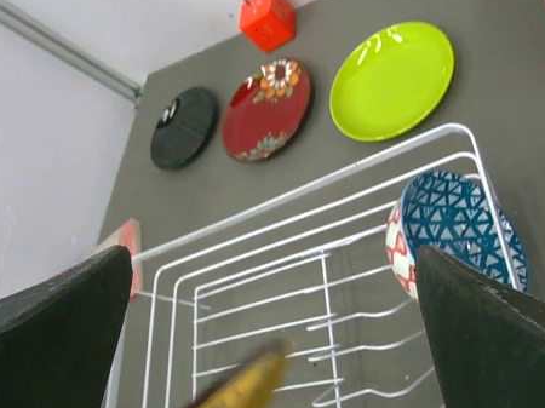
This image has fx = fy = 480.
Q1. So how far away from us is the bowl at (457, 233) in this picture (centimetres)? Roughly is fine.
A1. Roughly 39 cm from the viewpoint.

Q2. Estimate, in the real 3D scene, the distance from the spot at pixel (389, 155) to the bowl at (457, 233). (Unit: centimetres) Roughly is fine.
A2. It's about 14 cm.

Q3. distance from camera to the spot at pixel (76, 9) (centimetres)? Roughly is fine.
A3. Its depth is about 81 cm.

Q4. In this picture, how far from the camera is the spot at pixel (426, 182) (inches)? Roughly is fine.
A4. Around 14 in.

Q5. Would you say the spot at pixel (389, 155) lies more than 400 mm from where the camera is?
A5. yes

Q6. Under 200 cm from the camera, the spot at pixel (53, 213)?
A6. yes

